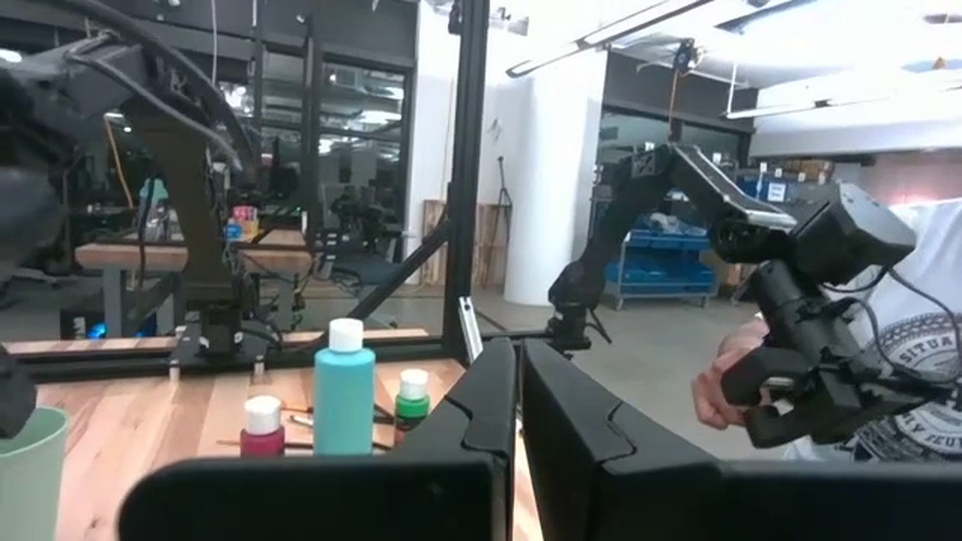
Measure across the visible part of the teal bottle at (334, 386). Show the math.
Actual size ~ 4.7 cm
Edges: (314, 386), (372, 387)
Size in pixels = sqrt((372 - 314)**2 + (387 - 386)**2) = 58 px
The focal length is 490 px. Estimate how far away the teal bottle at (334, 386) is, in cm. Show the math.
Distance = focal length * actual size / size in pixels = 490 * 4.7 / 58 = 39.7 cm
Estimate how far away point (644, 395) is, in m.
2.745
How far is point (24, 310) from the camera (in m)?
3.194
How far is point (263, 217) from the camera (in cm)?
273.4
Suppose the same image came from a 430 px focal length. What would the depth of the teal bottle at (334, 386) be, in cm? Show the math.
Distance = focal length * actual size / size in pixels = 430 * 4.7 / 58 = 34.8 cm
